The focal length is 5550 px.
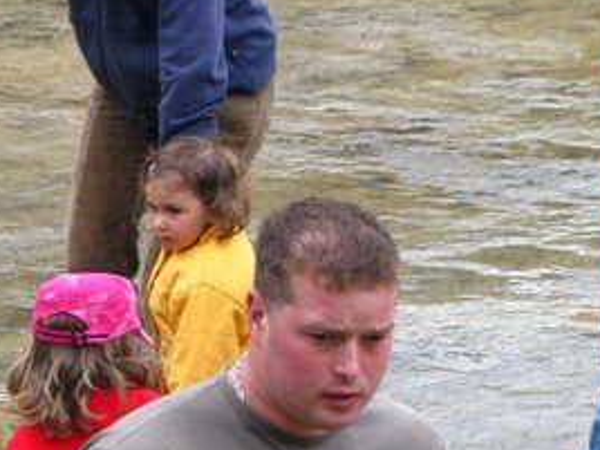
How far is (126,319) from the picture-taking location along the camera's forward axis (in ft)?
30.3

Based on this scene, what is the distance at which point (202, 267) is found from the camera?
35.3 ft

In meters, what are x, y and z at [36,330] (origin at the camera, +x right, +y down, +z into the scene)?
(-0.44, 0.17, 9.20)

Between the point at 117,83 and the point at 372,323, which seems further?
the point at 117,83

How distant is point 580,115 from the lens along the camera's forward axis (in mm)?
19263

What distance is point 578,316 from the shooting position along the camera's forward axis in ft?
48.8

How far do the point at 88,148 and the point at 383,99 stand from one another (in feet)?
24.2

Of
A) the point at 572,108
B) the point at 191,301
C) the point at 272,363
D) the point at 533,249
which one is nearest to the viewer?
the point at 272,363

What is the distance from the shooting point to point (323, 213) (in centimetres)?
701

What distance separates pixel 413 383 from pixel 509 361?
1.21ft

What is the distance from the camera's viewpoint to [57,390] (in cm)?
912

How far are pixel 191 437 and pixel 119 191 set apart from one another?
5.86 m

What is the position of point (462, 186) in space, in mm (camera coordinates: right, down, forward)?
(515, -121, 17627)

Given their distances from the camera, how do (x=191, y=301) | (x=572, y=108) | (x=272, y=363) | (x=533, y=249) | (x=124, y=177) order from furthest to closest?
1. (x=572, y=108)
2. (x=533, y=249)
3. (x=124, y=177)
4. (x=191, y=301)
5. (x=272, y=363)

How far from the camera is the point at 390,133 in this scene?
19012 mm

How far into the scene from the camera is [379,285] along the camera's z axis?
6.85 m

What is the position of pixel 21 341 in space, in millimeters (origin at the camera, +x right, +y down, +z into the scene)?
(-744, 311, 14809)

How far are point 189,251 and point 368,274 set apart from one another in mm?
4056

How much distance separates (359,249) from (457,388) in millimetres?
6999

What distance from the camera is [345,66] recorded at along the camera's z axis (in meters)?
20.9

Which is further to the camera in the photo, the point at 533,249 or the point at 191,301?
the point at 533,249

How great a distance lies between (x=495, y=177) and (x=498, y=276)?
2.13 metres

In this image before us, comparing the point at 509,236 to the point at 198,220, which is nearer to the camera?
the point at 198,220
